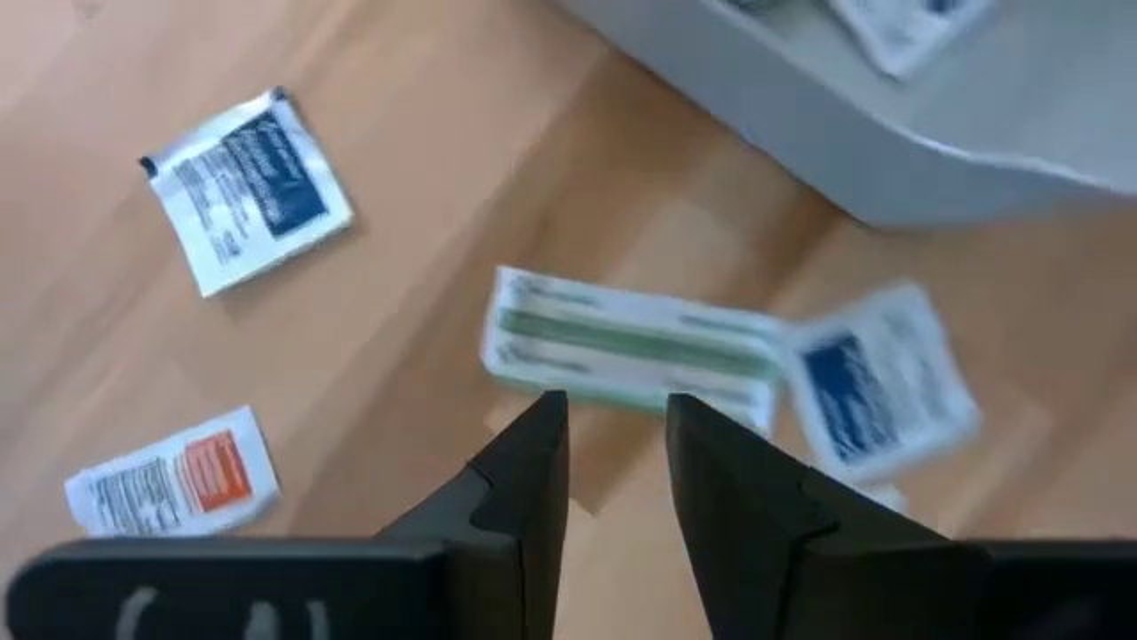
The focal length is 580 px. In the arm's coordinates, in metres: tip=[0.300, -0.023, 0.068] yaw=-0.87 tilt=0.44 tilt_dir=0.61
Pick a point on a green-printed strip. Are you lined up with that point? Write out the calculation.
Green-printed strip: at (629, 340)
Spot straight below the gripper: (598, 407)
Offset right in the picture ≈ 0.010 m
Offset up in the picture ≈ 0.021 m
Picture right, in the arm's axes = (cos(yaw), sin(yaw)) = (cos(-0.87), sin(-0.87)) = (0.645, -0.764)
Picture up, in the arm's axes = (-sin(yaw), cos(yaw)) = (0.764, 0.645)
Move = offset right × picture right + offset up × picture up = 0.010 × (0.645, -0.764) + 0.021 × (0.764, 0.645) = (0.022, 0.006) m
New position = tip + move = (0.300, -0.023) + (0.022, 0.006) = (0.322, -0.017) m
Distance to move = √(0.022² + 0.006²) = 0.023 m
Lined up (within 0.02 m)? 0.023 ≥ 0.02, so no
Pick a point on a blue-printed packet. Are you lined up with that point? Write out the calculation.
Blue-printed packet: at (242, 180)
Spot straight below the gripper: (598, 407)
Offset right in the picture ≈ -0.109 m
Offset up in the picture ≈ 0.070 m
Picture right, in the arm's axes = (cos(yaw), sin(yaw)) = (cos(-0.87), sin(-0.87)) = (0.645, -0.764)
Picture up, in the arm's axes = (-sin(yaw), cos(yaw)) = (0.764, 0.645)
Move = offset right × picture right + offset up × picture up = -0.109 × (0.645, -0.764) + 0.070 × (0.764, 0.645) = (-0.017, 0.128) m
New position = tip + move = (0.300, -0.023) + (-0.017, 0.128) = (0.283, 0.105) m
Distance to move = √((-0.017)² + 0.128²) = 0.129 m
Lined up (within 0.02 m)? 0.129 ≥ 0.02, so no
